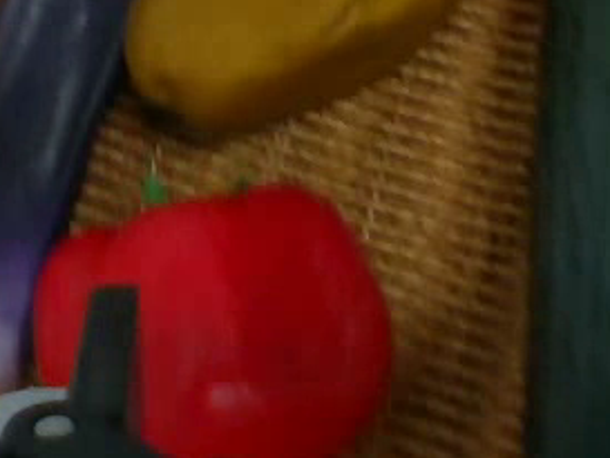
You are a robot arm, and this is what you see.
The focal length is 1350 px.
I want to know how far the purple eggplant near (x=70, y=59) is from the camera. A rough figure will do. Roughly 35 cm from the viewpoint.
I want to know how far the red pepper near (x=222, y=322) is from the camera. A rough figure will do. Roughly 30 cm from the viewpoint.
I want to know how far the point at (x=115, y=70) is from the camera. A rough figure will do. Roughly 35 cm from the viewpoint.
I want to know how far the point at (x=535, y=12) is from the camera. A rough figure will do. Roughly 34 cm from the viewpoint.
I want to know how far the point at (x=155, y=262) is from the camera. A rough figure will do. Roughly 31 cm from the viewpoint.
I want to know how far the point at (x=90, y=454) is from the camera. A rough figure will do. Roughly 13 cm from the viewpoint.
